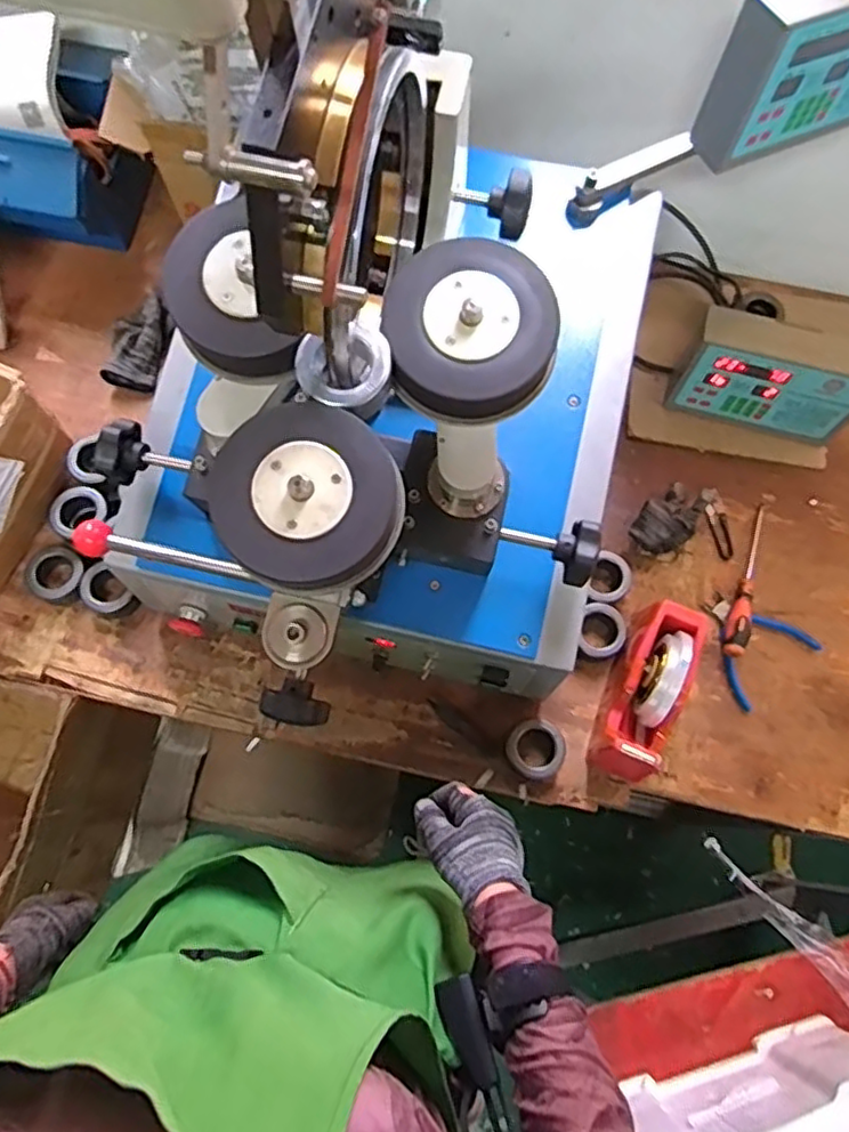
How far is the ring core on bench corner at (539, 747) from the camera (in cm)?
84.5
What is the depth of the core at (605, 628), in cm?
88.6
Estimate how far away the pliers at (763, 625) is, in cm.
89.5
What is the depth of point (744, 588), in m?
0.900
